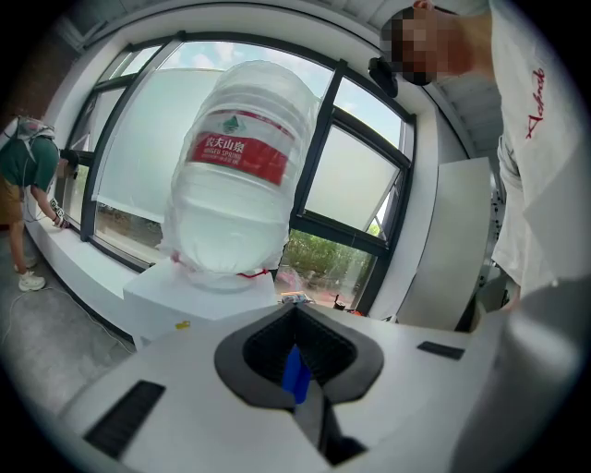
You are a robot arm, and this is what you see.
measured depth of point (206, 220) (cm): 19
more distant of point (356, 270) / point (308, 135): point (356, 270)
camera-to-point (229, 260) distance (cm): 23
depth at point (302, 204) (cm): 83
